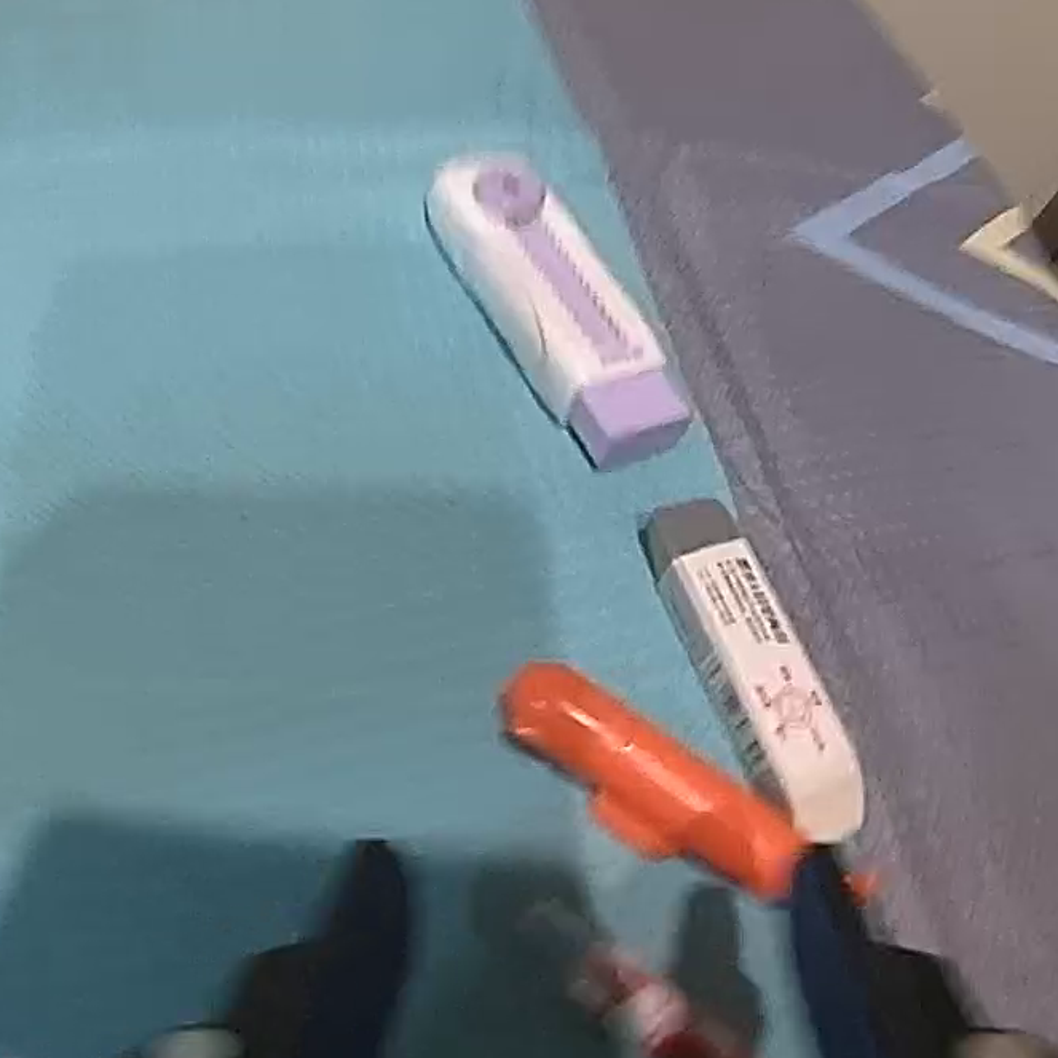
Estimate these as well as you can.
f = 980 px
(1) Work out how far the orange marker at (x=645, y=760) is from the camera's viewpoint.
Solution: 14.4 cm
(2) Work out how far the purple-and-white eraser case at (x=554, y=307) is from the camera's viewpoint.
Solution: 17.8 cm
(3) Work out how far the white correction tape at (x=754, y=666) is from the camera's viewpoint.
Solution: 16.0 cm
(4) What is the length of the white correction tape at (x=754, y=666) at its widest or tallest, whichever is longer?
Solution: 6.5 cm
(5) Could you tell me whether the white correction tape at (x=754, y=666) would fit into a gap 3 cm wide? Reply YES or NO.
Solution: YES
